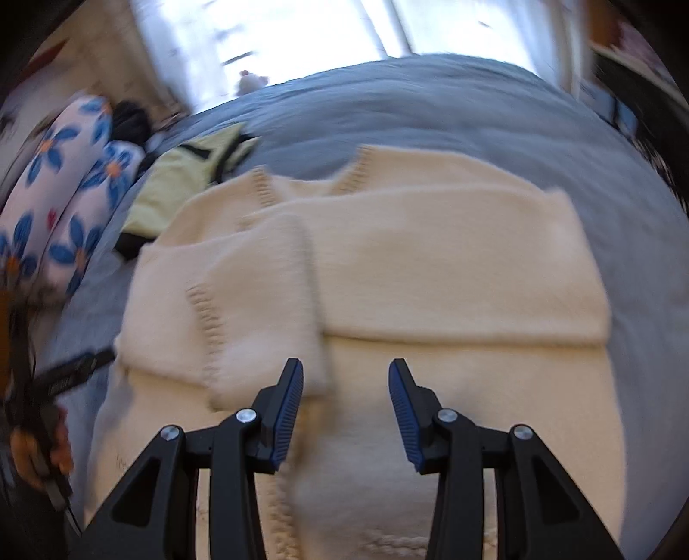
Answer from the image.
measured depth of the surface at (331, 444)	15.1 centimetres
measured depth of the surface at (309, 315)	18.6 centimetres
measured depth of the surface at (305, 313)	18.5 centimetres
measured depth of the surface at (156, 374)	21.3 centimetres
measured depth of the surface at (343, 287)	21.3 centimetres
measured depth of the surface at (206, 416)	17.8 centimetres
